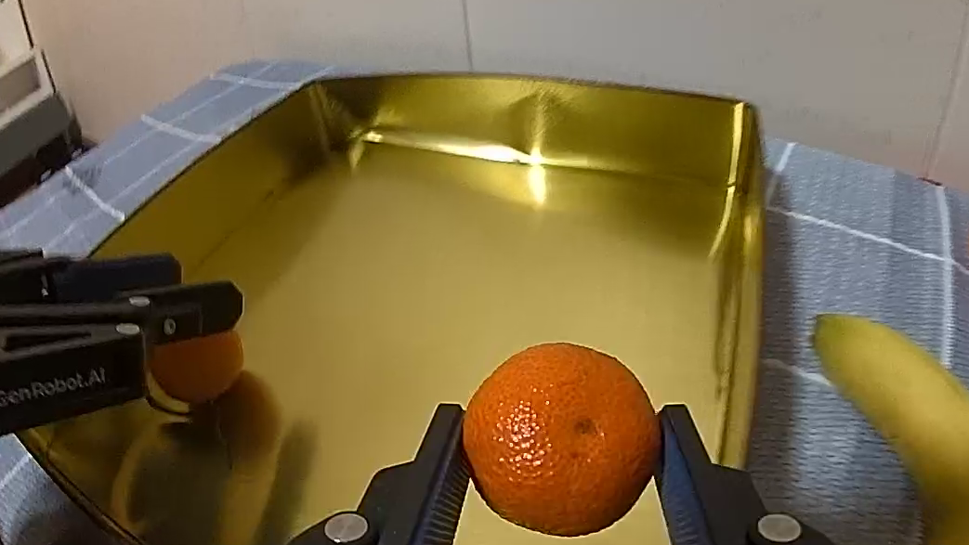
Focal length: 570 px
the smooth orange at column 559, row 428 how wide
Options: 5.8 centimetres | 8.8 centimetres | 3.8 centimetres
3.8 centimetres
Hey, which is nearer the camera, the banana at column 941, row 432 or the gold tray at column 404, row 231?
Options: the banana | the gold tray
the banana
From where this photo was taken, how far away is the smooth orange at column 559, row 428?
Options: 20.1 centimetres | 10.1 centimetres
10.1 centimetres
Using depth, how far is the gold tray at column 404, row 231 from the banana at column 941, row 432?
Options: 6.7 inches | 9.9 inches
9.9 inches
